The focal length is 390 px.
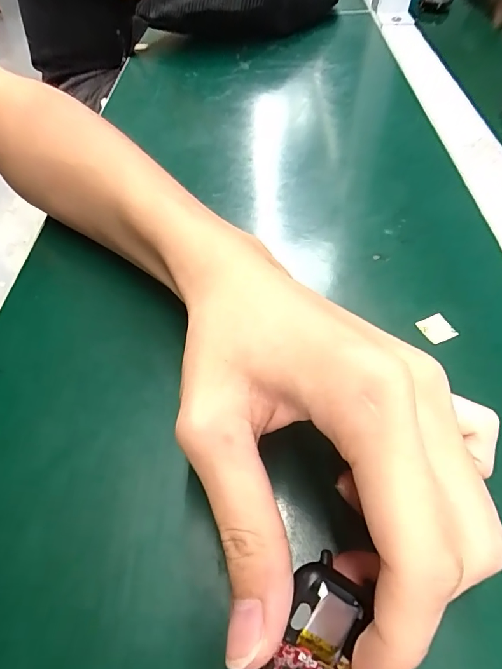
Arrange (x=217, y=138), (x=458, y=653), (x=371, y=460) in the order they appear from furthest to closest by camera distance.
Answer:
(x=217, y=138) → (x=458, y=653) → (x=371, y=460)

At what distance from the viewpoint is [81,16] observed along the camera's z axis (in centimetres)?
77.7

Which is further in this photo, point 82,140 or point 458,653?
point 82,140

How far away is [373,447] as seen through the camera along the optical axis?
10.0 centimetres

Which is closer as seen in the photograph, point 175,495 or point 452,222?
point 175,495

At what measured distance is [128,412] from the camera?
0.591 feet

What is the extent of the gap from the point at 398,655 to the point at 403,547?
3.2cm

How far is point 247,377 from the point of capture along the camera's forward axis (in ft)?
0.416

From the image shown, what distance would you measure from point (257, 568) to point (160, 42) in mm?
566

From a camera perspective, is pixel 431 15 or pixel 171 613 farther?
pixel 431 15

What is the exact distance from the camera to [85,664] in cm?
12.3

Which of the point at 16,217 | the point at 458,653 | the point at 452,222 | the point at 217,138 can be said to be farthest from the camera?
the point at 16,217

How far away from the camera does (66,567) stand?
138mm

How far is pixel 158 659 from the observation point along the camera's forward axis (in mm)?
124

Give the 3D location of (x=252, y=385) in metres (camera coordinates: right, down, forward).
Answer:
(0.000, 0.017, 0.126)

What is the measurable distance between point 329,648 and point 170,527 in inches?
2.64

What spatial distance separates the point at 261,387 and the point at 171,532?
72mm

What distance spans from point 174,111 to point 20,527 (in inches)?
15.43

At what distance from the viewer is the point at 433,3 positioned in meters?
0.529

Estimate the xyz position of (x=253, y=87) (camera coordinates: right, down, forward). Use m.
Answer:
(0.002, -0.245, 0.400)

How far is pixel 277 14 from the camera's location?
1.453 ft

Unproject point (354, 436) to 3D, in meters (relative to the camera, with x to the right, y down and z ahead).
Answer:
(0.027, 0.027, 0.102)

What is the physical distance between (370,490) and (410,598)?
2.7 cm
